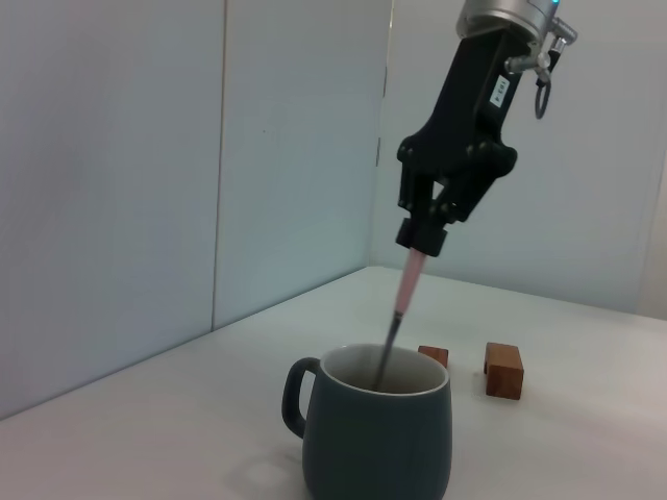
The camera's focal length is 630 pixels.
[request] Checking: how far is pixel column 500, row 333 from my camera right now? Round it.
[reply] 0.74 m, roughly.
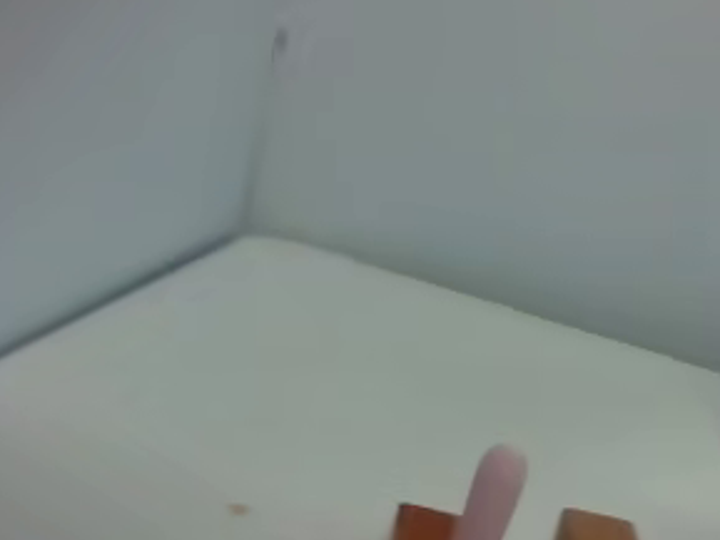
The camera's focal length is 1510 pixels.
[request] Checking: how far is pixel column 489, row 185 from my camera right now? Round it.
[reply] 0.93 m, roughly.
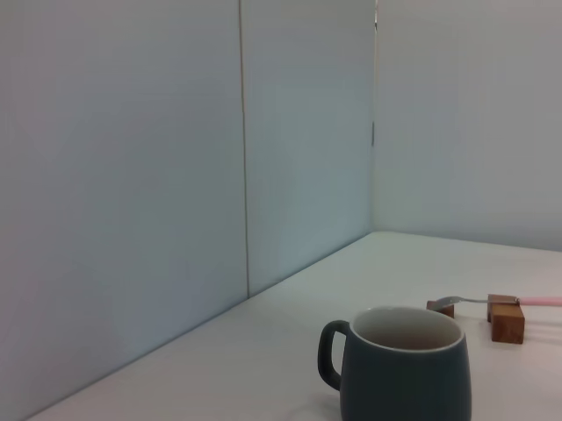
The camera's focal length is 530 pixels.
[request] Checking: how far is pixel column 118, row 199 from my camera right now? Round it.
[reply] 0.49 m, roughly.
